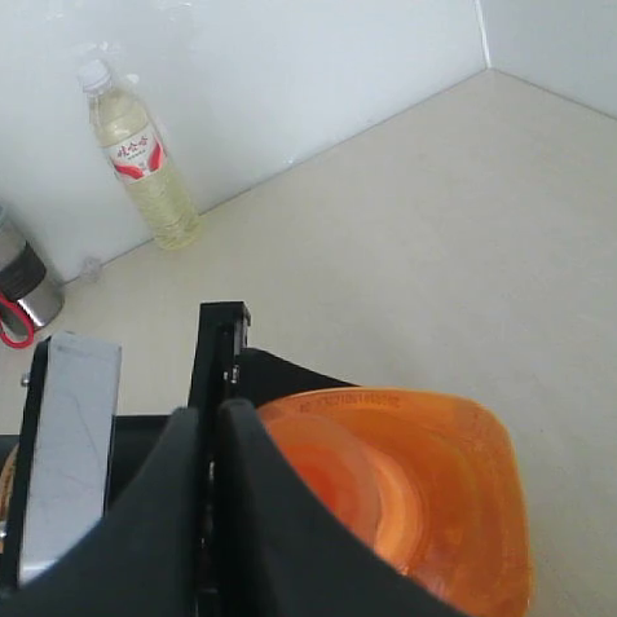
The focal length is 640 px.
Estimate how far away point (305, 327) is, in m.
0.564
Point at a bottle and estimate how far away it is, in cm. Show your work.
Pixel: (123, 128)
Endpoints: (89, 62), (184, 245)
Apparent size = sqrt((184 - 89)^2 + (245 - 62)^2) = 206 px
True size ≈ 23.5 cm
Distance from the camera = focal length * true size / apparent size = 640 * 23.5 / 206 = 73.0 cm
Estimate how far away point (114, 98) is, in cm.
67.0
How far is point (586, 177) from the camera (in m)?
0.572
